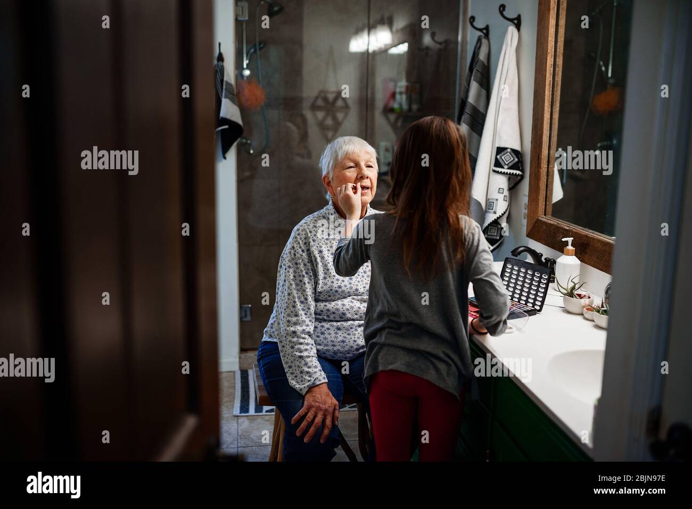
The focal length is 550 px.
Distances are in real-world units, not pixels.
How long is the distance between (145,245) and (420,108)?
97.8 inches

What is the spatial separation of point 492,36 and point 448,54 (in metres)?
0.40

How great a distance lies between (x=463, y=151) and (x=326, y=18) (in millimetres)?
1823

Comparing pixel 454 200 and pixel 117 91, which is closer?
pixel 117 91

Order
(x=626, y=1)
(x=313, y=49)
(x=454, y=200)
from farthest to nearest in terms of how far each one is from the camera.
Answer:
(x=313, y=49) > (x=626, y=1) > (x=454, y=200)

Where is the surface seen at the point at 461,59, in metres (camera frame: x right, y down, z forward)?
(0.58, -0.98, 2.78)

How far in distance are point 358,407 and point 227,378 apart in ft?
3.82

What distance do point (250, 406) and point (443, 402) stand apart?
145cm

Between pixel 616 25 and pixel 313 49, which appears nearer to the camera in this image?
pixel 616 25

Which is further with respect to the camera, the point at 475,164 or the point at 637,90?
the point at 475,164

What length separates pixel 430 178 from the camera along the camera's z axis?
1207 mm

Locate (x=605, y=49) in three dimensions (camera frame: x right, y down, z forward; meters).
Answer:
(0.78, -0.62, 1.66)

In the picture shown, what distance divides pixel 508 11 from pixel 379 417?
1.76 metres

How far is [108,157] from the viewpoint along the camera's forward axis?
1.67ft

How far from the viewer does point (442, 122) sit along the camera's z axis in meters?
1.21

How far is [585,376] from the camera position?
1.32 m

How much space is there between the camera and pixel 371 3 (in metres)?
2.75

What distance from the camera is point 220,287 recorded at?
2758 millimetres

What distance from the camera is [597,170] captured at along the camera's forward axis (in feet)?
5.57

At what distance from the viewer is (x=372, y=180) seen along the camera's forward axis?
1.61 meters

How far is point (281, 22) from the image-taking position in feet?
8.85

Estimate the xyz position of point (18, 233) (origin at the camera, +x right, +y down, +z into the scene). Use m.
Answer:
(-0.27, -0.02, 0.45)

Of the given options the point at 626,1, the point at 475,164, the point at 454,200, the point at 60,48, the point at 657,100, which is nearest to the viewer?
the point at 60,48
